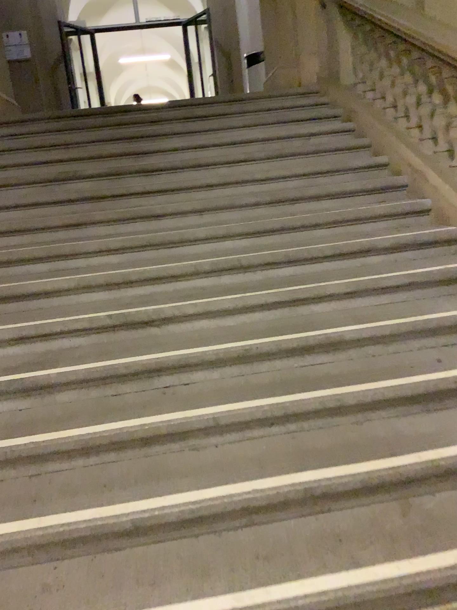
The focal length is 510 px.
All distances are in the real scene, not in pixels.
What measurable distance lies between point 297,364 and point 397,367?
44 cm

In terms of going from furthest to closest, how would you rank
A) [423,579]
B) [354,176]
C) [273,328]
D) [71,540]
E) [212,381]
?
[354,176]
[273,328]
[212,381]
[71,540]
[423,579]

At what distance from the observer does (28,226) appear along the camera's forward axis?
3.29m

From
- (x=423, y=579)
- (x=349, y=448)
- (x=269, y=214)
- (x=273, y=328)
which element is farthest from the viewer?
(x=269, y=214)

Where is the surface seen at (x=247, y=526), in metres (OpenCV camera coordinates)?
(0.07, 0.80, 1.78)

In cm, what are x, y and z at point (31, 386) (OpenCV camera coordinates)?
(-87, 39, 225)

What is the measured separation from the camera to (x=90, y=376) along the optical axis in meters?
2.29

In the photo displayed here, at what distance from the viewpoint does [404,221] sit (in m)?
3.17

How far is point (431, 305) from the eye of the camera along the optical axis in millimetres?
2533

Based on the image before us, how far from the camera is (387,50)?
388 cm

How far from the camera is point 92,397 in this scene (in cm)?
219

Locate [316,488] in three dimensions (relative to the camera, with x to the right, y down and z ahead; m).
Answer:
(0.31, 0.66, 1.75)

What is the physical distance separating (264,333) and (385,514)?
0.99 metres

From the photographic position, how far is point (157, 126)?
470cm

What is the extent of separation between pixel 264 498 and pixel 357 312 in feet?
3.73

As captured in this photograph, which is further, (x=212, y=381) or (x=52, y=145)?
(x=52, y=145)

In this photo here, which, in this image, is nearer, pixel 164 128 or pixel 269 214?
pixel 269 214

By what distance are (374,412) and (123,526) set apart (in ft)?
3.54

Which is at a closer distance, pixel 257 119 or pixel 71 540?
pixel 71 540

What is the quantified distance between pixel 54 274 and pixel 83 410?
1.06 metres

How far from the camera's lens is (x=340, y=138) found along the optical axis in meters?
4.13

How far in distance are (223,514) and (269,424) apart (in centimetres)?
43

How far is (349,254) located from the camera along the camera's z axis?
9.71 feet
